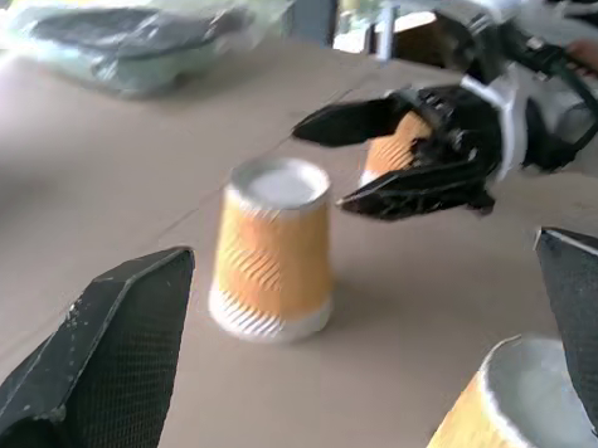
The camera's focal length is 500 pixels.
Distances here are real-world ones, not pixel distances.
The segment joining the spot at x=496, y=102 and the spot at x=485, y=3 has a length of 5.3cm.
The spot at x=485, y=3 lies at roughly 26.1cm from the camera.
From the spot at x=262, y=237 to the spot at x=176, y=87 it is 36.8cm.
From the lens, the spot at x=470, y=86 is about 27.8cm away.
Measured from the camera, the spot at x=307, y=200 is 24.2cm away.
